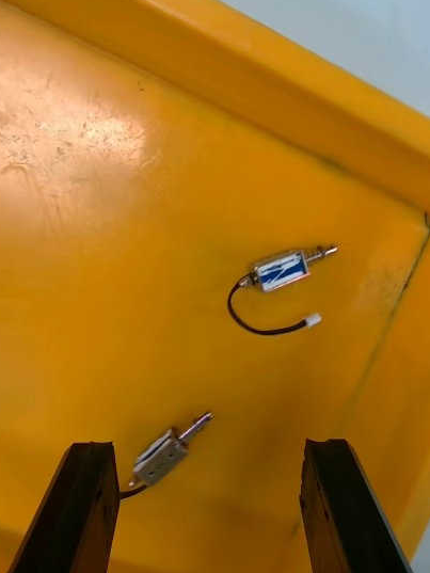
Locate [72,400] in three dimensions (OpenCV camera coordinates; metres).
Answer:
(-0.081, 0.065, 0.242)

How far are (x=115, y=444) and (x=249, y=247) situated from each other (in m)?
0.139

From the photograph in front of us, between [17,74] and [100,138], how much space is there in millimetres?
53

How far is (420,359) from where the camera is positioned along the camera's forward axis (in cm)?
23.5

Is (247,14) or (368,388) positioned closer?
(247,14)

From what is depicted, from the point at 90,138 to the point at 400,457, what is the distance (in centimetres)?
23.6

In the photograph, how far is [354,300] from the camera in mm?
261

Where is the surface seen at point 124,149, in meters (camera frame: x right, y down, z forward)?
(-0.050, -0.075, 0.225)

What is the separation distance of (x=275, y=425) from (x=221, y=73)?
0.203m

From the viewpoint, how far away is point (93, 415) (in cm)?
24.5

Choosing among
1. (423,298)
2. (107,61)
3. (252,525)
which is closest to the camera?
(107,61)

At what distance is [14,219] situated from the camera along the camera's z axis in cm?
22.1

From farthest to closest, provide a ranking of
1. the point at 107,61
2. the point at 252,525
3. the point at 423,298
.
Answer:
the point at 252,525 → the point at 423,298 → the point at 107,61

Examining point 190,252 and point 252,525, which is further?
point 252,525

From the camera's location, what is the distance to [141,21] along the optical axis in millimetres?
170

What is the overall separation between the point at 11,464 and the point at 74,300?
0.101 m

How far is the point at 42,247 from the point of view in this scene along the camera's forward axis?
0.741 ft

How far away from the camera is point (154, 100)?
223 mm

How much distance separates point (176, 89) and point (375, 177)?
0.124 metres

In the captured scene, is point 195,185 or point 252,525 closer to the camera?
point 195,185

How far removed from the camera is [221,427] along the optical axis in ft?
0.853

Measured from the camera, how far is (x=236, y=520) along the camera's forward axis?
271 millimetres

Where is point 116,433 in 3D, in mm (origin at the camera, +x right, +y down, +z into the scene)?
(-57, 85, 250)
